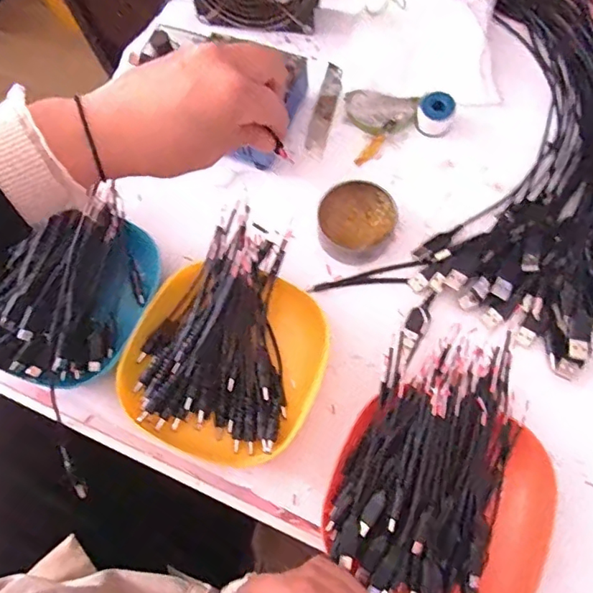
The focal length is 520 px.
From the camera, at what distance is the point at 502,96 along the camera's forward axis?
464 mm

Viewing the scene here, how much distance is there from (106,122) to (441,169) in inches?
11.35

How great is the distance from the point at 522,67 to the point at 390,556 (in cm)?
41.8

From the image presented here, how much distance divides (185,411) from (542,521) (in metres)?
0.25

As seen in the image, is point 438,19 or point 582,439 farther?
point 438,19

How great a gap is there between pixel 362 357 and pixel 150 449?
17.5 cm

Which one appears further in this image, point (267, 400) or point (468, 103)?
point (468, 103)

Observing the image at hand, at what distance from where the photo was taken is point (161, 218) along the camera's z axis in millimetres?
466

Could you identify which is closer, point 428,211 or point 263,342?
point 263,342

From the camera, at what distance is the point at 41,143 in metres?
0.26

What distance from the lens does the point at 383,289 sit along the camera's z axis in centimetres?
41.7

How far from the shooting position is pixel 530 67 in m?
0.46

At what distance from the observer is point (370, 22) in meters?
0.50

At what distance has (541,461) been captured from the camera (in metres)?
0.34

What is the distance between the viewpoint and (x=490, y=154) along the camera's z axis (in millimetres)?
449

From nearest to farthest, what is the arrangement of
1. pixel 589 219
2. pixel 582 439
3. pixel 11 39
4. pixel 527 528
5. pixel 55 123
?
pixel 55 123 < pixel 527 528 < pixel 582 439 < pixel 589 219 < pixel 11 39

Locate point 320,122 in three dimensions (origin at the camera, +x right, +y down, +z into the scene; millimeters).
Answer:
(22, -160, 476)

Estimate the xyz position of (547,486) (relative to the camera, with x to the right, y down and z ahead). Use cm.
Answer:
(16.0, 12.1, 33.2)

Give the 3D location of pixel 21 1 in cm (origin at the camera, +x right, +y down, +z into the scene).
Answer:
(-64.7, -69.4, 122.3)

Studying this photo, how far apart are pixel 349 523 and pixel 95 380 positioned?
8.22 inches

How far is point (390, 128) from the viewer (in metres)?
0.46

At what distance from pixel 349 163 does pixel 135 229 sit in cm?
19.3

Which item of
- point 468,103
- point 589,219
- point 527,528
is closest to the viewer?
point 527,528
